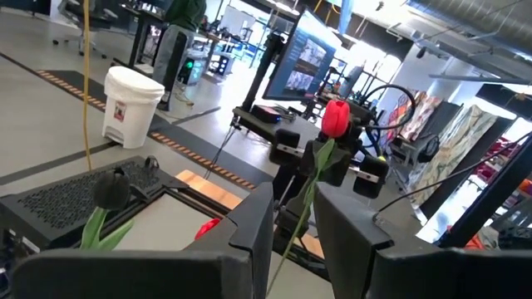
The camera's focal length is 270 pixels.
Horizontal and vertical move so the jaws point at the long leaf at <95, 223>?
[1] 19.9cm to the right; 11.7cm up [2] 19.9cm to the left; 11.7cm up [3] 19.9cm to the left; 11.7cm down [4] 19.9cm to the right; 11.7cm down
[3] 19.9cm to the left; 11.7cm down
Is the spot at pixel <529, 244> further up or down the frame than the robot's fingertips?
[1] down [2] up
[1] down
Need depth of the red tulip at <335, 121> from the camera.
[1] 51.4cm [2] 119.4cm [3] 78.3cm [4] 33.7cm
[4] 33.7cm
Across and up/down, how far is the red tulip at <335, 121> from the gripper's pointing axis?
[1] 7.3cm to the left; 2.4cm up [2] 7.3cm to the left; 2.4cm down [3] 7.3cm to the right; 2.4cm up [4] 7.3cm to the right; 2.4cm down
[4] 7.3cm to the right; 2.4cm down
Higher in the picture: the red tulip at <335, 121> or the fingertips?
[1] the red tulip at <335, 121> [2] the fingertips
[1] the red tulip at <335, 121>
